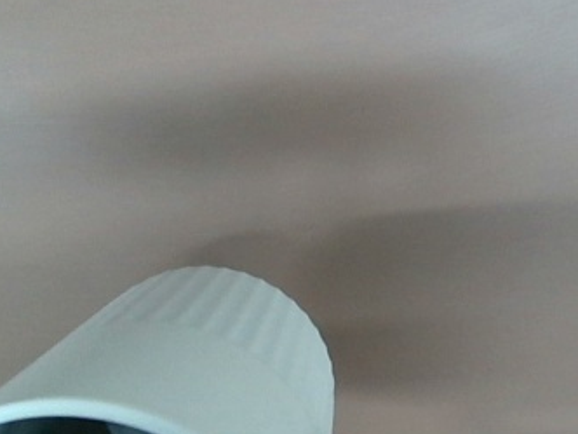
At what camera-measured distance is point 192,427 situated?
11.6cm

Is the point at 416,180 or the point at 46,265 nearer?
the point at 416,180

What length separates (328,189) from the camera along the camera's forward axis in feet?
0.813

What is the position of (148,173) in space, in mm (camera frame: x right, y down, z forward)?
(-52, -16, 261)

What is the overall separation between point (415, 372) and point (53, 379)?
6.38 inches

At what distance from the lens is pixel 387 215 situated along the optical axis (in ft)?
0.805

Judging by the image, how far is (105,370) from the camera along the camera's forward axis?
0.128 m

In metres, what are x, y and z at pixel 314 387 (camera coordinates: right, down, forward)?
(0.006, 0.041, 0.160)

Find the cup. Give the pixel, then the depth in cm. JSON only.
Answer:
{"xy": [209, 366], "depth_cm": 13.6}

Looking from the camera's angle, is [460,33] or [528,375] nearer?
[460,33]

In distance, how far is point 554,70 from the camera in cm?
22.2

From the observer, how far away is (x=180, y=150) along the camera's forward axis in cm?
25.6

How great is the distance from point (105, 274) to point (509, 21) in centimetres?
17.9

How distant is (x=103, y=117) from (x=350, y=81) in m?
0.093

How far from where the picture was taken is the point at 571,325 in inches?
9.40

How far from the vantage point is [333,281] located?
0.255m

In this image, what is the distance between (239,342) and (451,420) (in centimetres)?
14.2

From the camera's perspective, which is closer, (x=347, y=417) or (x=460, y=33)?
(x=460, y=33)
